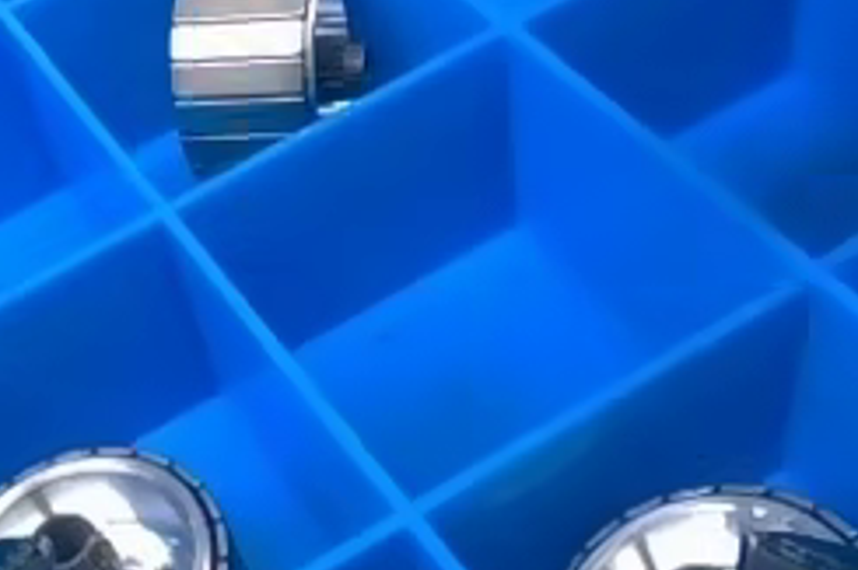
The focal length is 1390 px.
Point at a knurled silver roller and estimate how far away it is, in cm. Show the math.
Pixel: (267, 61)
Endpoints: (172, 79), (349, 11)
Size in the image = sqrt((349 - 172)**2 + (79 - 11)**2) = 190 px
Real size ~ 2.8 cm
Distance from the camera = focal length * real size / size in the image = 1390 * 2.8 / 190 = 20.5 cm
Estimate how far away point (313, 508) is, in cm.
17.3
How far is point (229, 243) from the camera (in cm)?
18.1
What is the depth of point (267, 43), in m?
0.20
